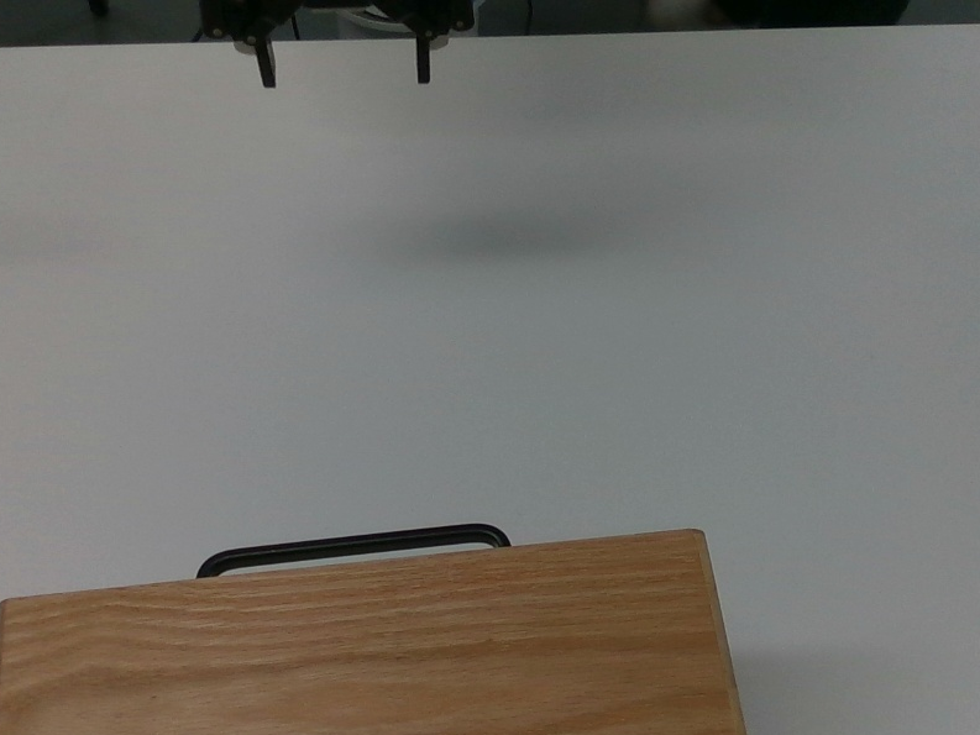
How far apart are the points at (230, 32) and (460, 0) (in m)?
0.13
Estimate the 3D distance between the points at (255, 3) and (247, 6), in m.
0.005
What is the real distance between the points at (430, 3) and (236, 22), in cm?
11.1
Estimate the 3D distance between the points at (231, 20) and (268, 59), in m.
0.03
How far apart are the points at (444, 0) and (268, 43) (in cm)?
11.2
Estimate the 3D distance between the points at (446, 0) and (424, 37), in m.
0.03
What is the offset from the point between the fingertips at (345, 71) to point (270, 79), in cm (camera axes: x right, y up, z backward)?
-4.4, -0.9, 1.3
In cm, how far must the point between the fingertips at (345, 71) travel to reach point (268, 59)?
4.9
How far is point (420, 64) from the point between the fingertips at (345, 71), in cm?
5.0
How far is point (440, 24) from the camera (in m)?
0.64
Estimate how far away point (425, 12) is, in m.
0.63
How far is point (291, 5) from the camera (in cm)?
60.3
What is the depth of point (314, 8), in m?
0.61
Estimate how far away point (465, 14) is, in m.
0.62
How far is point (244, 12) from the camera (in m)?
0.63
